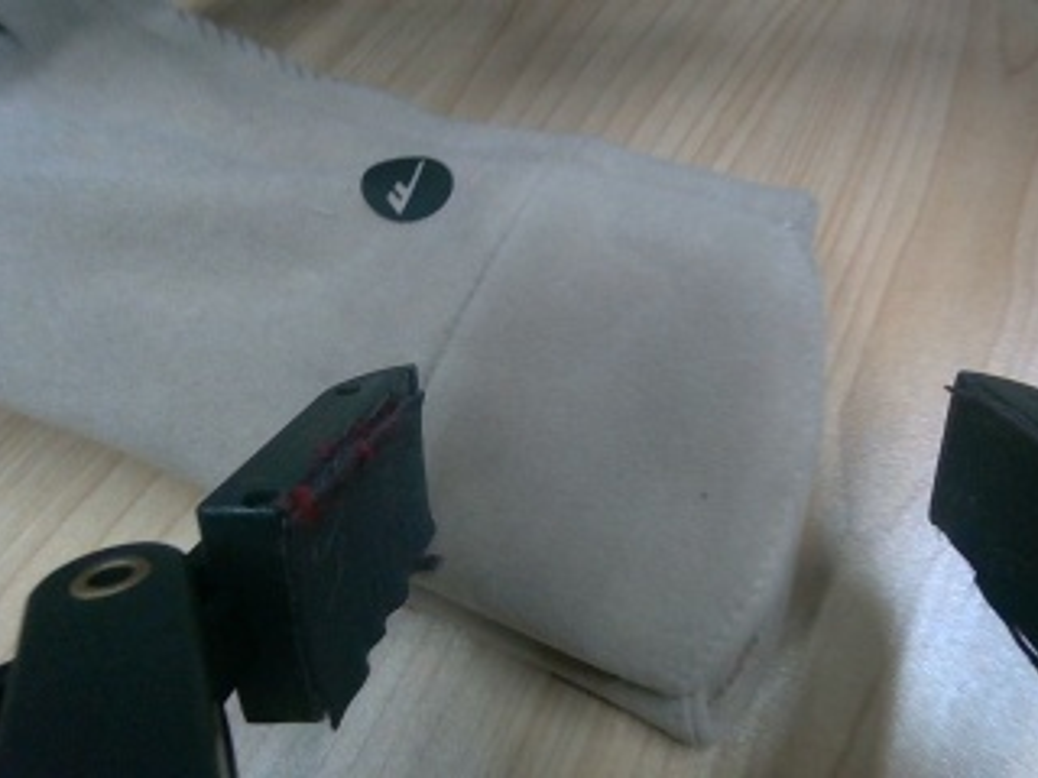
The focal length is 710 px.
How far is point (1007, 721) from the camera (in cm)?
10.3
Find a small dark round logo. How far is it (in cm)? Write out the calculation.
Location: (407, 183)
Endpoints: (365, 196), (452, 183)
Span in pixels = sqrt((452 - 365)**2 + (196 - 183)**2) = 88 px
Physical span ~ 1.8 cm
Depth = focal length * physical span / span in pixels = 710 * 1.8 / 88 = 14.5 cm
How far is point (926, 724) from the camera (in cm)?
10.3
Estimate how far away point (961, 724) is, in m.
0.10
